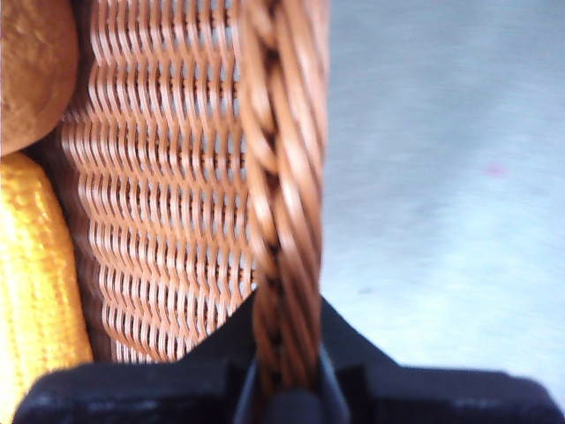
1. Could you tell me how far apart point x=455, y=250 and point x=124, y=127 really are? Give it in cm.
25.0
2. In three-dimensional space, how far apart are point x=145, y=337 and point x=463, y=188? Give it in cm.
24.1
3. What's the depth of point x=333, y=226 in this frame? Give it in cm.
31.1
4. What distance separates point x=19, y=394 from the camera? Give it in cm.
19.6
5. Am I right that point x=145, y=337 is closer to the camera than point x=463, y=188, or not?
yes
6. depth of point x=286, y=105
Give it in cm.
7.4
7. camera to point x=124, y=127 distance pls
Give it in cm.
18.9
